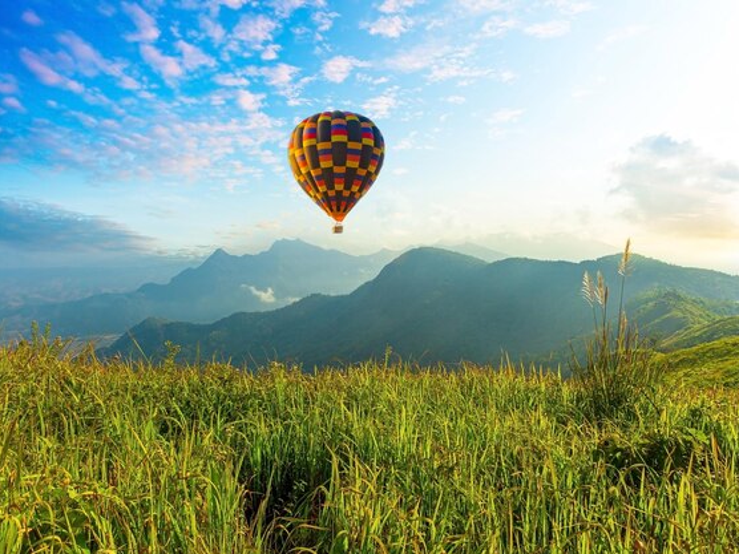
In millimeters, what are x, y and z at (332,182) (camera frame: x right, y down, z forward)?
(-2623, -6780, 35067)

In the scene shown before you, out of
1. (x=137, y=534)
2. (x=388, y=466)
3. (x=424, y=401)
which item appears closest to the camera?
(x=137, y=534)

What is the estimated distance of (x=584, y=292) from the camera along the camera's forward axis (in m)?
9.24

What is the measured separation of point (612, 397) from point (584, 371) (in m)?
0.79

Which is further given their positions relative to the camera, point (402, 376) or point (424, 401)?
point (402, 376)

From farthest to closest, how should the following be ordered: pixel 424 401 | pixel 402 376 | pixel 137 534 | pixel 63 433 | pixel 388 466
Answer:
pixel 402 376 → pixel 424 401 → pixel 63 433 → pixel 388 466 → pixel 137 534

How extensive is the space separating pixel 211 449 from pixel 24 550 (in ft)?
5.86

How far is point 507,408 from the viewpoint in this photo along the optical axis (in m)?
8.65

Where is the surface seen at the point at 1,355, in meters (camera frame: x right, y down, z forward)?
(-7.02, 1.49, 9.36)

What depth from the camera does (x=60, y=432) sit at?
6602mm

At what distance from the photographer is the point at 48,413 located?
6700 mm

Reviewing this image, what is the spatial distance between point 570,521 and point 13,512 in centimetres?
445

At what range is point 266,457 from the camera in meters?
5.95

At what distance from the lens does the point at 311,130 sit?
3488cm

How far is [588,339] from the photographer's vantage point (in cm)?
934

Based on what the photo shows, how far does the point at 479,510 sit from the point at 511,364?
25.5 ft

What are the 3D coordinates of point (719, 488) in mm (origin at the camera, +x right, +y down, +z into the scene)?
(3271, 1972, 4558)

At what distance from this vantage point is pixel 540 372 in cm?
1138

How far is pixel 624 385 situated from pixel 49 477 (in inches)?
335

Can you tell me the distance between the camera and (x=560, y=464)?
5.40 metres

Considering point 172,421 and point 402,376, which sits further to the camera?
point 402,376

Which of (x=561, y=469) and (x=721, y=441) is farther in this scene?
(x=721, y=441)

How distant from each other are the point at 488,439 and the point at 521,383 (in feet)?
14.4
